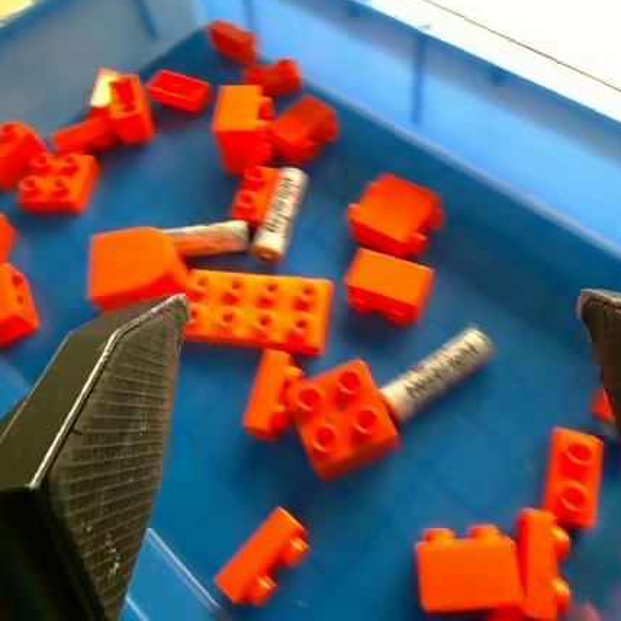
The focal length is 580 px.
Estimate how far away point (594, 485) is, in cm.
18.1
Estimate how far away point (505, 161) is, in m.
0.243
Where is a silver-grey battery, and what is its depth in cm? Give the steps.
Position in the image: (414, 389)
Opposite edges: (389, 407), (488, 338)
Span in the image = √((488 - 389)² + (407 - 338)²) = 121 px
Real span ≈ 4.4 cm
Distance = focal length · real span / span in the image = 580 · 4.4 / 121 = 21.1 cm
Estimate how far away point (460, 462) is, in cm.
19.8
